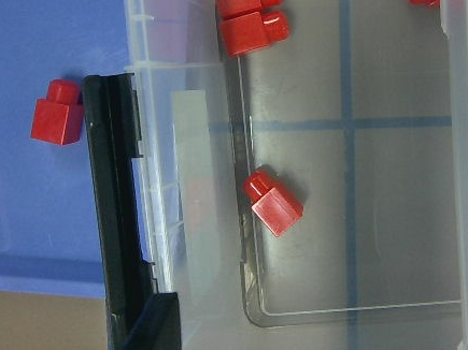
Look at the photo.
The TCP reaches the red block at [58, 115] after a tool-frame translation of 22.1 cm left, 3.1 cm up and 28.9 cm forward.
